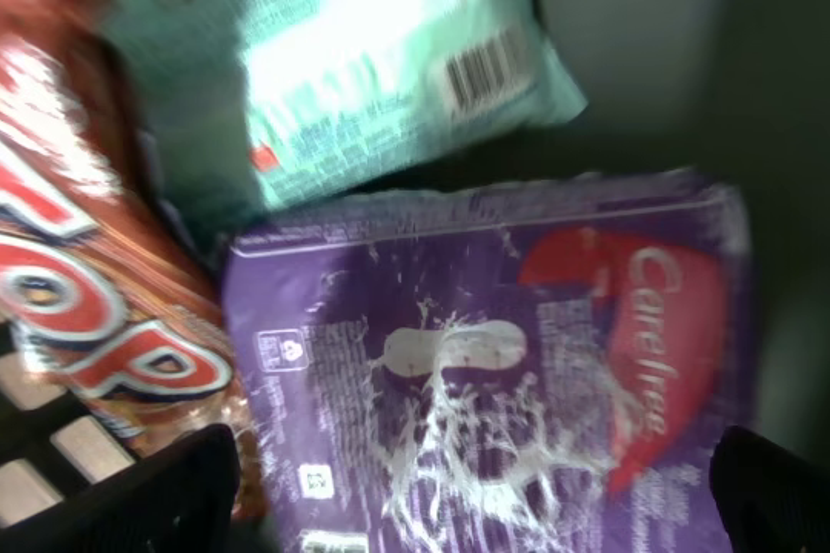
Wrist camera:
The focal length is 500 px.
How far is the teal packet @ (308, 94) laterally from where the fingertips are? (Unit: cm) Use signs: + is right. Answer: -3.7
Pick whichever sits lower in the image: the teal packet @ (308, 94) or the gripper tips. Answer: the gripper tips
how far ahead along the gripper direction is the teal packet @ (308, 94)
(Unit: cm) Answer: 5.2
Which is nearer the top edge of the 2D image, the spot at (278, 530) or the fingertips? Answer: the fingertips
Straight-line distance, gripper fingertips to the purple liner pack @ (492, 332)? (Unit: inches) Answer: 1.1
